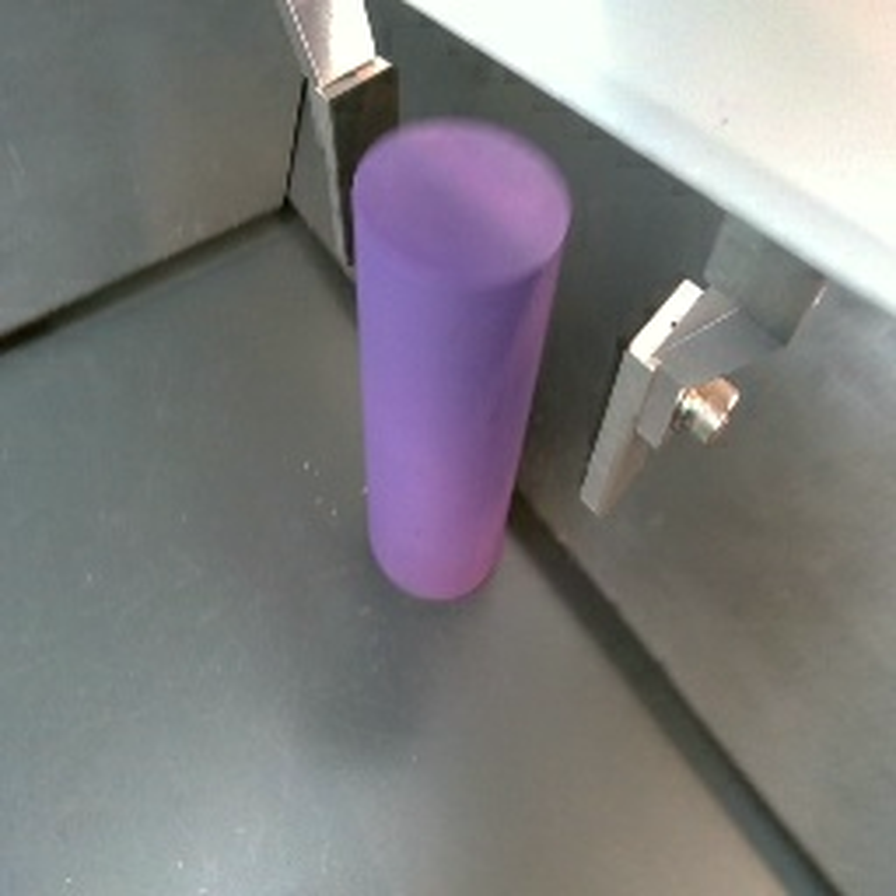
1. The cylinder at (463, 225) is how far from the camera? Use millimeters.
120 millimeters
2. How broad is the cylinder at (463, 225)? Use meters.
0.043 meters
